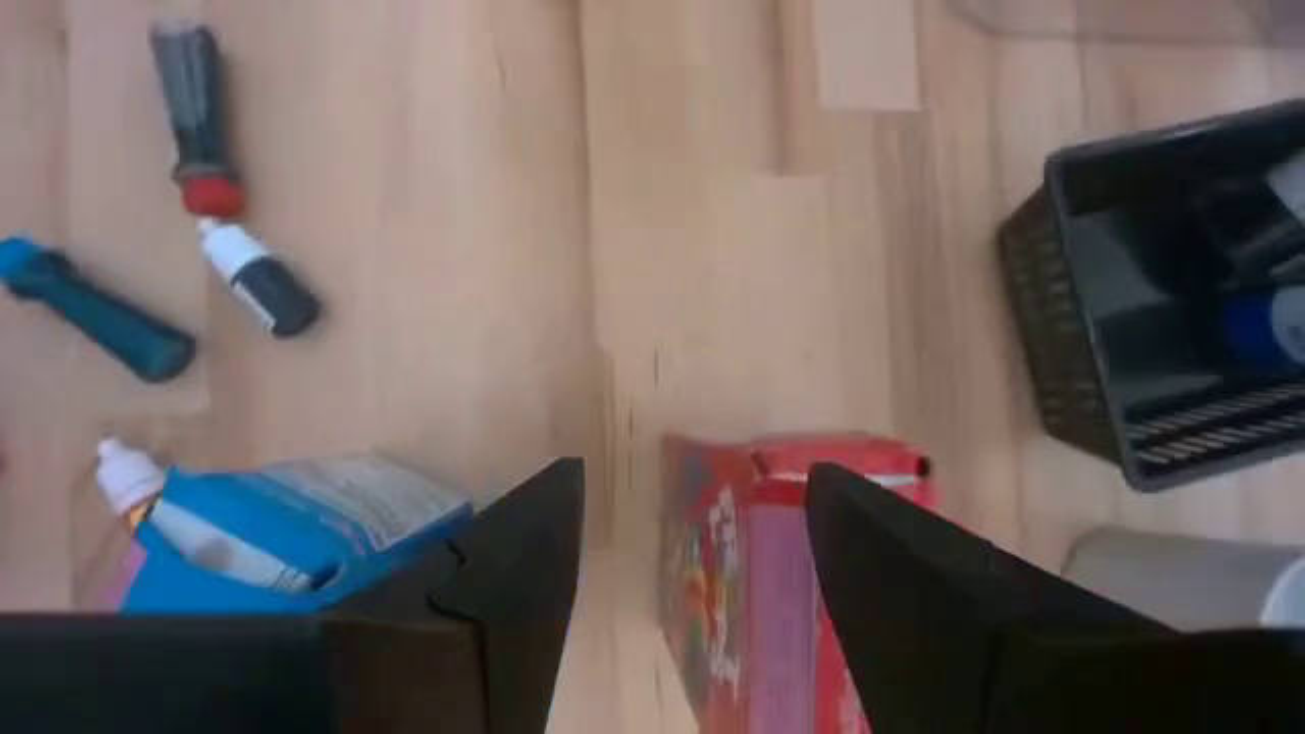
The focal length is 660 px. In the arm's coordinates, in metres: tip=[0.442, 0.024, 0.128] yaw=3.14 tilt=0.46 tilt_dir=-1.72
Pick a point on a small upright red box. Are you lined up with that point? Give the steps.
Small upright red box: pixel (786, 561)
Going straight down, the gripper lands at: (649, 455)
Error right in the picture ≈ 0.016 m
Error up in the picture ≈ -0.016 m
Picture right, in the arm's axes = (cos(yaw), sin(yaw)) = (cos(3.14), sin(3.14)) = (-1.000, 0.002)
Picture up, in the arm's axes = (-sin(yaw), cos(yaw)) = (-0.002, -1.000)
Move = error right * picture right + error up * picture up = 0.016 * (-1.000, 0.002) + (-0.016) * (-0.002, -1.000) = (-0.016, 0.016) m
Target = tip + move = (0.442, 0.024) + (-0.016, 0.016) = (0.426, 0.040) m
Distance to move = sqrt((-0.016)^2 + 0.016^2) = 0.023 m
Lined up (within 0.02 m)? 0.023 >= 0.02, so no
